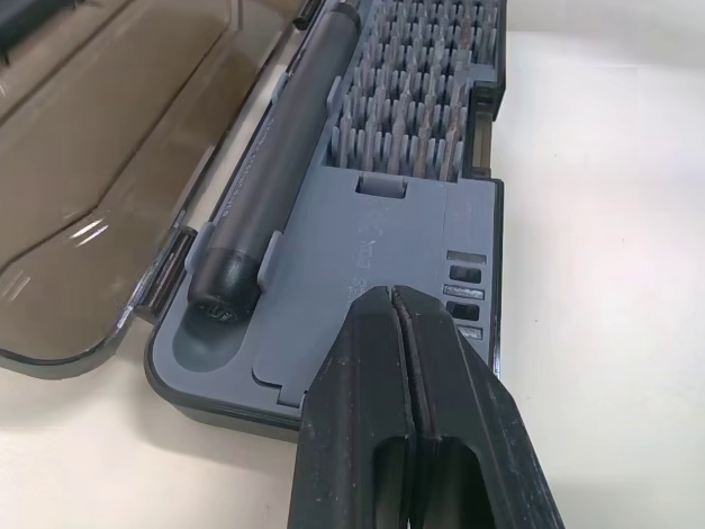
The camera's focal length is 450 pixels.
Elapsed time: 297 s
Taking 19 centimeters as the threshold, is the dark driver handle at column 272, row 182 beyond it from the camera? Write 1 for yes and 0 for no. 0
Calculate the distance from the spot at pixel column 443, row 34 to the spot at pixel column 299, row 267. About 10.0 centimeters.
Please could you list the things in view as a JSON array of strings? ["grey tool case", "translucent brown lid", "dark screwdriver handle", "screwdriver bits", "black gripper jaws", "white surface"]
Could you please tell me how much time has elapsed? The elapsed time is 297 seconds.
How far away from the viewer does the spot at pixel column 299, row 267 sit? About 10.7 centimeters.
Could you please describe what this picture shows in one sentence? An open grey case holding a dark screwdriver handle and rows of small metal bits lies on a white surface, with the black jaws of a gripper in front of it.
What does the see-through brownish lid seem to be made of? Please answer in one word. Plastic
